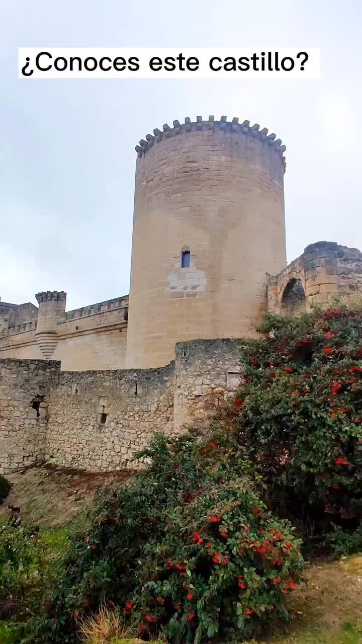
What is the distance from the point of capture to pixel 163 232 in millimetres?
12539

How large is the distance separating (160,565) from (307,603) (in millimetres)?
1311

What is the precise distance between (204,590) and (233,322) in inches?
345

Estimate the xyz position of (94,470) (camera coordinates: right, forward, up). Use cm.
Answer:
(-203, 1002, -349)

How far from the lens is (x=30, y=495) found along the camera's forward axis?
9.98m

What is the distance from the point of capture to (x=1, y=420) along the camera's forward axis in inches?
467

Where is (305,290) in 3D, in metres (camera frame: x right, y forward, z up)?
(2.72, 9.32, 0.69)

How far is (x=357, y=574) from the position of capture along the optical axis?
398 centimetres

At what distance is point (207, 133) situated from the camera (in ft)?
41.2

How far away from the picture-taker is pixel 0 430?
11812mm

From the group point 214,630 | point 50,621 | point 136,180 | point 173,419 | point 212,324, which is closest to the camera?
point 214,630

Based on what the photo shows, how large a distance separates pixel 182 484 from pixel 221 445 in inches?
31.3

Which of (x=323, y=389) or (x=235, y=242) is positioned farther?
(x=235, y=242)

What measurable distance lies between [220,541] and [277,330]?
9.22 feet

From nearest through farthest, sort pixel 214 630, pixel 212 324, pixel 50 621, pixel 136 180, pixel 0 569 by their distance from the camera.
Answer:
1. pixel 214 630
2. pixel 50 621
3. pixel 0 569
4. pixel 212 324
5. pixel 136 180

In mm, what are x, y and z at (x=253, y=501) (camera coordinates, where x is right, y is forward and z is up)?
(653, 3861, -1627)

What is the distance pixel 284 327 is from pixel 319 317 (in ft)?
1.47

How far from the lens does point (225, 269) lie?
39.4 feet

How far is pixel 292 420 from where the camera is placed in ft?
15.1

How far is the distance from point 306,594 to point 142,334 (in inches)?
363

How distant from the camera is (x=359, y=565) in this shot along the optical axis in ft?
13.5

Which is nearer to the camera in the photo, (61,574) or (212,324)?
(61,574)

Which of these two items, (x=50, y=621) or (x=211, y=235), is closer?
(x=50, y=621)
